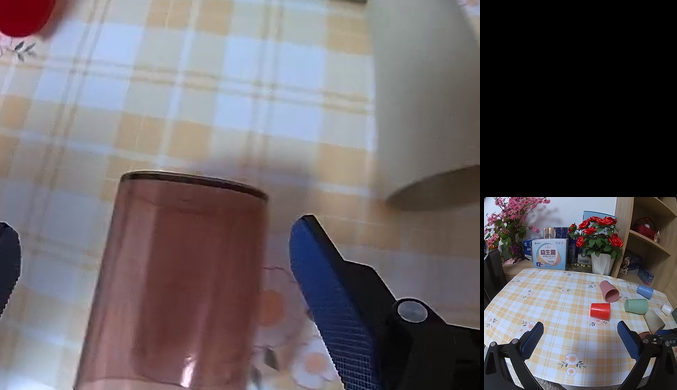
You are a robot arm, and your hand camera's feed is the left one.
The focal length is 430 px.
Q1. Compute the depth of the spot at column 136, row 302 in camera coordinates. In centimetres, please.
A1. 13.8 cm

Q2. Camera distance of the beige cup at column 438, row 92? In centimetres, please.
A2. 16.0 cm

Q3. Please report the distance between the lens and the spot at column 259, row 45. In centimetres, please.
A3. 22.7 cm

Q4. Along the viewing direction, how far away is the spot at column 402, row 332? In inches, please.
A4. 3.1 in

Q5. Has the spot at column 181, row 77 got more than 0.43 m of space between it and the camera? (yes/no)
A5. no

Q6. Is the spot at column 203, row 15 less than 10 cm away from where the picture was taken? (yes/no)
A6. no

